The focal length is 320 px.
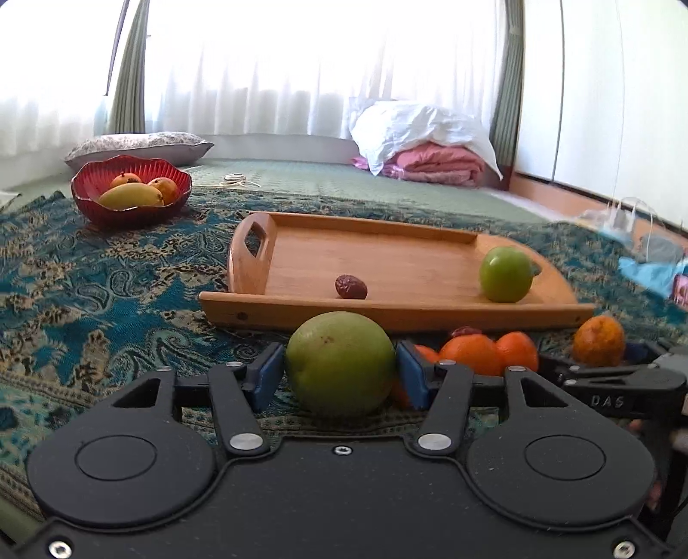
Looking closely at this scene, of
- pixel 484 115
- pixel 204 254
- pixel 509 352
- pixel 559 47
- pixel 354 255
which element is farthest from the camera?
pixel 484 115

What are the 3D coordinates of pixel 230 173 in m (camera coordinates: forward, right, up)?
(1.077, -0.405, 0.355)

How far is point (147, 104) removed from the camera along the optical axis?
55.27 inches

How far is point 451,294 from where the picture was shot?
0.308 m

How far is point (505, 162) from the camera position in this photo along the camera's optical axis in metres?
1.689

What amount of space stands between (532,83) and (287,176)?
4.931 feet

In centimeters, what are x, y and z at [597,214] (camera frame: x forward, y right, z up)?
(100.9, 105.6, 23.4)

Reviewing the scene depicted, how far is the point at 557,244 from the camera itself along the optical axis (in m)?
0.618

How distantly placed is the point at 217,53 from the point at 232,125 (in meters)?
0.447

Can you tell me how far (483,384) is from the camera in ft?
0.298

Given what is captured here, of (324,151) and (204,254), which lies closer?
(204,254)

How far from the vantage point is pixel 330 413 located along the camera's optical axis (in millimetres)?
134

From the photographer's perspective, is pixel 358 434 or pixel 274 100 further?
pixel 274 100

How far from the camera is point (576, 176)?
116.0 centimetres

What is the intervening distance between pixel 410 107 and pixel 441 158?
321 mm

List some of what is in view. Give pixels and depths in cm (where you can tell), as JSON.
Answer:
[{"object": "big green fruit", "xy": [340, 363], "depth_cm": 12.7}, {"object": "red bowl", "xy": [131, 189], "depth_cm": 39.8}, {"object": "date", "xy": [467, 331]}, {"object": "patterned blanket", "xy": [108, 301], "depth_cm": 22.4}, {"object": "wooden tray", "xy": [387, 254], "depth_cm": 39.1}]

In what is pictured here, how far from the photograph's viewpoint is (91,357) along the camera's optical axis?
0.510ft

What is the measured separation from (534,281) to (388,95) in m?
1.625
